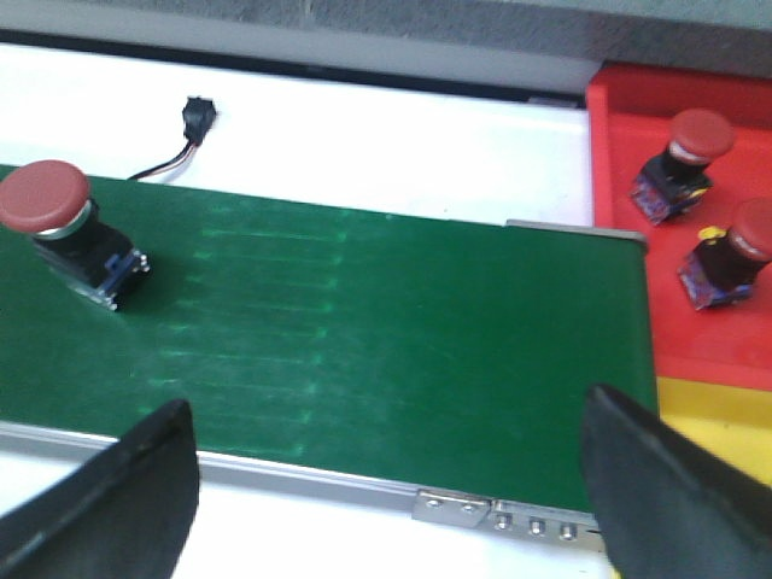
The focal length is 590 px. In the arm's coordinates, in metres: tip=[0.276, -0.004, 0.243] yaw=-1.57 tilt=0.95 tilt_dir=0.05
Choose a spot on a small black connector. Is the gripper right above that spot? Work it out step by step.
Small black connector: at (199, 113)
Spot straight below the gripper: (418, 563)
Error right in the image ≈ -0.154 m
Error up in the image ≈ 0.324 m
Image right, in the arm's axes = (cos(yaw), sin(yaw)) = (cos(-1.57), sin(-1.57)) = (0.001, -1.000)
Image up, in the arm's axes = (-sin(yaw), cos(yaw)) = (1.000, 0.001)
Move = error right * image right + error up * image up = -0.154 * (0.001, -1.000) + 0.324 * (1.000, 0.001) = (0.324, 0.154) m
New position = tip + move = (0.276, -0.004) + (0.324, 0.154) = (0.600, 0.150) m
Distance to move = sqrt(0.324^2 + 0.154^2) = 0.359 m
Lined up (within 0.02 m)? 0.359 >= 0.02, so no
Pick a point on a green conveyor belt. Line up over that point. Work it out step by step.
Green conveyor belt: at (427, 352)
Spot straight below the gripper: (418, 563)
Error right in the image ≈ 0.009 m
Error up in the image ≈ 0.095 m
Image right, in the arm's axes = (cos(yaw), sin(yaw)) = (cos(-1.57), sin(-1.57)) = (0.001, -1.000)
Image up, in the arm's axes = (-sin(yaw), cos(yaw)) = (1.000, 0.001)
Move = error right * image right + error up * image up = 0.009 * (0.001, -1.000) + 0.095 * (1.000, 0.001) = (0.095, -0.009) m
New position = tip + move = (0.276, -0.004) + (0.095, -0.009) = (0.371, -0.013) m
Distance to move = sqrt(0.095^2 + (-0.009)^2) = 0.095 m
Lined up before moving (within 0.02 m)? 0.095 >= 0.02, so no
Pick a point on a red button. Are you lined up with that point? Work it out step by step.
Red button: at (44, 193)
Spot straight below the gripper: (418, 563)
Error right in the image ≈ -0.148 m
Error up in the image ≈ 0.133 m
Image right, in the arm's axes = (cos(yaw), sin(yaw)) = (cos(-1.57), sin(-1.57)) = (0.001, -1.000)
Image up, in the arm's axes = (-sin(yaw), cos(yaw)) = (1.000, 0.001)
Move = error right * image right + error up * image up = -0.148 * (0.001, -1.000) + 0.133 * (1.000, 0.001) = (0.133, 0.148) m
New position = tip + move = (0.276, -0.004) + (0.133, 0.148) = (0.409, 0.144) m
Distance to move = sqrt(0.133^2 + 0.148^2) = 0.199 m
Lined up (within 0.02 m)? 0.199 >= 0.02, so no
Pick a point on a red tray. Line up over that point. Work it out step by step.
Red tray: at (719, 346)
Spot straight below the gripper: (418, 563)
Error right in the image ≈ 0.190 m
Error up in the image ≈ 0.126 m
Image right, in the arm's axes = (cos(yaw), sin(yaw)) = (cos(-1.57), sin(-1.57)) = (0.001, -1.000)
Image up, in the arm's axes = (-sin(yaw), cos(yaw)) = (1.000, 0.001)
Move = error right * image right + error up * image up = 0.190 * (0.001, -1.000) + 0.126 * (1.000, 0.001) = (0.126, -0.190) m
New position = tip + move = (0.276, -0.004) + (0.126, -0.190) = (0.402, -0.194) m
Distance to move = sqrt(0.126^2 + (-0.190)^2) = 0.228 m
Lined up before moving (within 0.02 m)? 0.228 >= 0.02, so no
